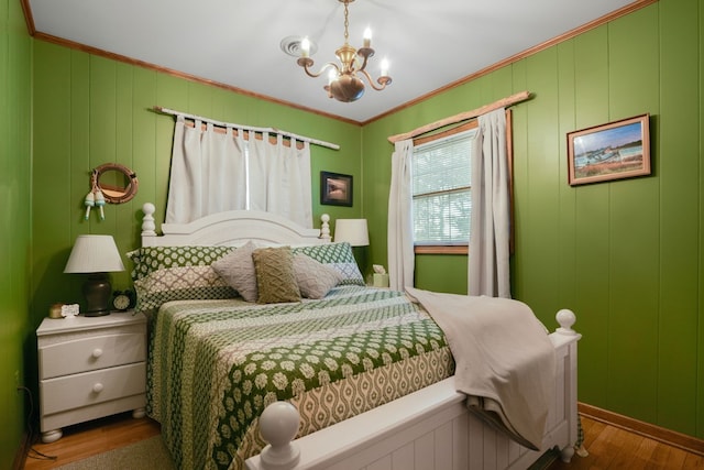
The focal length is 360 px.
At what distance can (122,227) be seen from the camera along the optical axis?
2678mm

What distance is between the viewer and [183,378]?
1.60 metres

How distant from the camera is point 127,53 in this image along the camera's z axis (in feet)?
8.67

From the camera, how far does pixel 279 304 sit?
2.16 meters

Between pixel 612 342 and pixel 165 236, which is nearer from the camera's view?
pixel 612 342

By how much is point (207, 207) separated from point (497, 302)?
2.38m

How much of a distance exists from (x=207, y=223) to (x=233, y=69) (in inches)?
49.9

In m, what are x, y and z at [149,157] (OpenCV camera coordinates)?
(-1.59, -0.60, 2.81)

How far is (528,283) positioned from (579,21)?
177 cm

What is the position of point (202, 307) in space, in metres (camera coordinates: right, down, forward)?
(-0.85, 0.41, 2.04)

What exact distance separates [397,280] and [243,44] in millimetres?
2415

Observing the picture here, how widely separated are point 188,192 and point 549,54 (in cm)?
294

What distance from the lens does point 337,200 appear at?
12.8 feet

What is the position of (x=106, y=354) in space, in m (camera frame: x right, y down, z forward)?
(-1.51, 0.74, 2.20)

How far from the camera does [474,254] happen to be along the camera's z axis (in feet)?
9.46

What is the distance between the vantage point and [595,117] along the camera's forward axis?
7.59 feet

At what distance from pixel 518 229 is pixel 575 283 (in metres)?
0.54

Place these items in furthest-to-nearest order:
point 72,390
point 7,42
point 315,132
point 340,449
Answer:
point 315,132, point 72,390, point 7,42, point 340,449

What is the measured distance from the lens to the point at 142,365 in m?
2.33

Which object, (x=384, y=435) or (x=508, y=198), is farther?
(x=508, y=198)

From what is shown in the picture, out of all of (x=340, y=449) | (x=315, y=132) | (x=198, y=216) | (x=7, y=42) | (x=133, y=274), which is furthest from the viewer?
(x=315, y=132)

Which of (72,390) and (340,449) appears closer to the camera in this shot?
(340,449)

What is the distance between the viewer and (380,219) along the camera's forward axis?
3.92 m
